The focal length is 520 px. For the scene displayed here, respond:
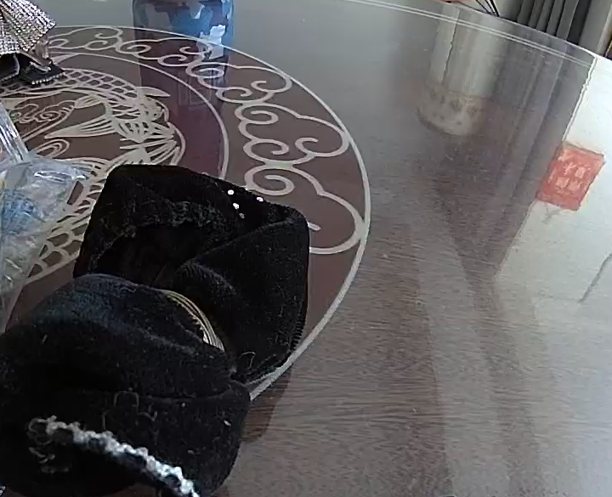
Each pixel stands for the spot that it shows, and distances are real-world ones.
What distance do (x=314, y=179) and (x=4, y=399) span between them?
15.3cm

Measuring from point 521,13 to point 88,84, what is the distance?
2785 mm

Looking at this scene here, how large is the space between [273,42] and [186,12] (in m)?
0.082

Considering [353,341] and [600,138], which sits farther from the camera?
[600,138]

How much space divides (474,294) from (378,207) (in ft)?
0.163

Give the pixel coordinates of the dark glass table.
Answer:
(522,278)

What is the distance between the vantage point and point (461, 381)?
0.148 meters

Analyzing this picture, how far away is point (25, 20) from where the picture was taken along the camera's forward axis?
219 millimetres

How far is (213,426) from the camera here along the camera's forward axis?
88 millimetres

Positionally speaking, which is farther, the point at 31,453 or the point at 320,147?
the point at 320,147

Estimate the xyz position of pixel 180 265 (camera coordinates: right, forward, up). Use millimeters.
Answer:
(-29, 117, -4)

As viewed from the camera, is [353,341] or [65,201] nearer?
[353,341]

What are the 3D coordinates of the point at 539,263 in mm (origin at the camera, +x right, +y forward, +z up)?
(95, 198, -2)

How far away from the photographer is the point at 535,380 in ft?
0.505

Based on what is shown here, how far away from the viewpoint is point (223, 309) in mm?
111

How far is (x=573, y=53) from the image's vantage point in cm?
49.3

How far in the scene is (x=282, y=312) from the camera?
122 mm

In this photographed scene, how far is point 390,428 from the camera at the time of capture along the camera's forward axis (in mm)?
132
